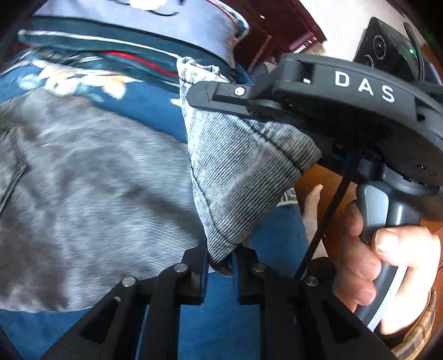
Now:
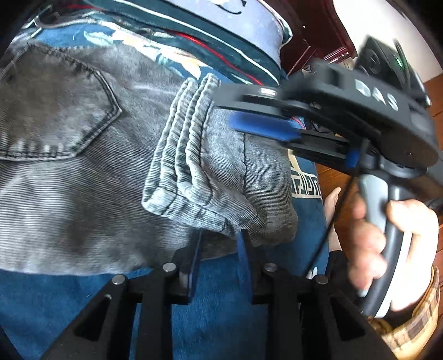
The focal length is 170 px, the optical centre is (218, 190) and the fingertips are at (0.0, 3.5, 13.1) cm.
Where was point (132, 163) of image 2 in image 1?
[35, 216]
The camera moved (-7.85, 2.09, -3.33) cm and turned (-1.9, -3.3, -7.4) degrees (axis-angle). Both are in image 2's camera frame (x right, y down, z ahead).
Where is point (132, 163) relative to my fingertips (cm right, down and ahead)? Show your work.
Same point in image 1: (35, 216)
Lens distortion: too large to triangulate
Depth by eye: about 11.5 cm
Right of the camera: about -6.5 cm
Down from the camera: about -2.0 cm
From the fingertips = (right, down, depth) - fingertips = (-6.5, -2.0, 11.5) - (0.0, 3.5, 13.1) = (-6.5, -5.5, -1.6) cm
Would closing now pinch that exact spot? no
